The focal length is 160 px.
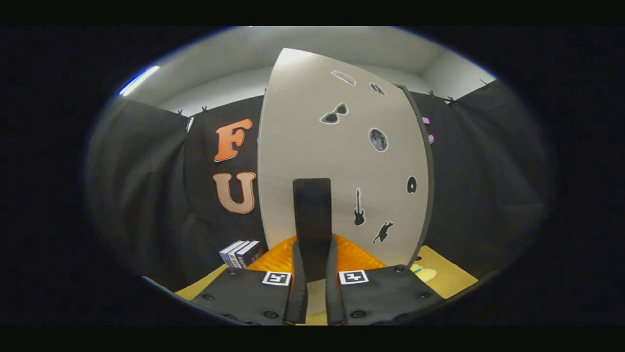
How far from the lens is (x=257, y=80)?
1.229 meters

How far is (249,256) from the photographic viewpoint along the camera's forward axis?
1.736 feet

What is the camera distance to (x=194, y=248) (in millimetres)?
818

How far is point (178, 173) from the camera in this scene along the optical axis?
33.14 inches

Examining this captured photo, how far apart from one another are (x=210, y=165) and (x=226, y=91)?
1093 mm

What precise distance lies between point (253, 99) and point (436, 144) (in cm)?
122.1

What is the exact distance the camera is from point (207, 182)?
0.870 m

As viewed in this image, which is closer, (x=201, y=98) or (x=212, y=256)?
(x=212, y=256)

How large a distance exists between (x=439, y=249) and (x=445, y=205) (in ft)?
1.200

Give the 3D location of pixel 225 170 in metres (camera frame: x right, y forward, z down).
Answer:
(-0.545, 0.859, -0.083)

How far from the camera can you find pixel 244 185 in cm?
84.7

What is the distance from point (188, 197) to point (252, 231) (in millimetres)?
571

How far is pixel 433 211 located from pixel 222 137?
143.3cm

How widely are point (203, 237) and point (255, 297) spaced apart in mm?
1212

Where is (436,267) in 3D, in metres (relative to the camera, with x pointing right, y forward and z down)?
(0.608, 0.512, 0.489)

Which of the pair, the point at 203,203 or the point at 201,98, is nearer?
the point at 203,203

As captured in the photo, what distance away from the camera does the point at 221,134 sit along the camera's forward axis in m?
0.861

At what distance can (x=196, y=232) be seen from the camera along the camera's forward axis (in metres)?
0.859

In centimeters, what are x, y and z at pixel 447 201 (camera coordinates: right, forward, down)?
(83.5, 75.0, 14.0)

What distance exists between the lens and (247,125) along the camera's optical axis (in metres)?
0.847

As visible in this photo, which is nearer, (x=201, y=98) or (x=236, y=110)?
(x=236, y=110)
